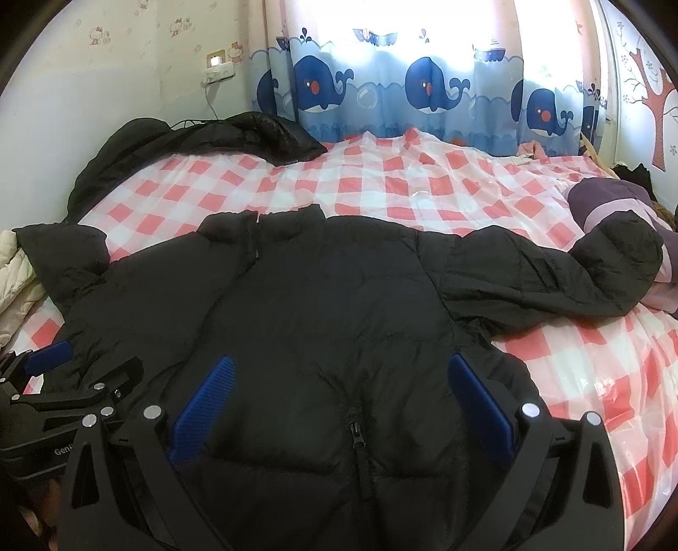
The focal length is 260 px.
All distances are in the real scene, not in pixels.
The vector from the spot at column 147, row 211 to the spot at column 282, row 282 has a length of 42 cm.
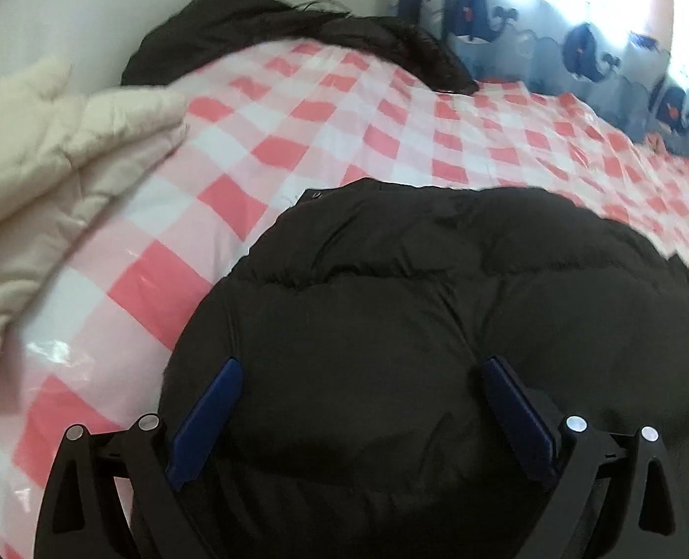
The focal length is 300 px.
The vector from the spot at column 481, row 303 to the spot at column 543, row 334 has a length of 3 cm.
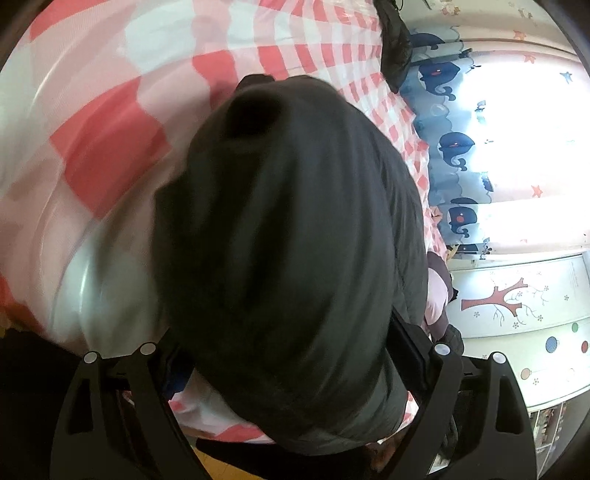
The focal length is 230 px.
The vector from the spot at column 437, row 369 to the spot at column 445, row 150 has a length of 125 cm.
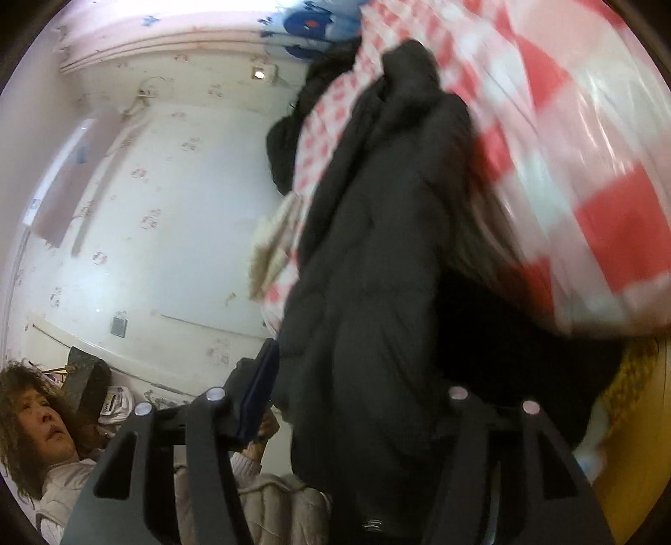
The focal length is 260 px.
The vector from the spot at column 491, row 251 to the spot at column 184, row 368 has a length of 109 cm.
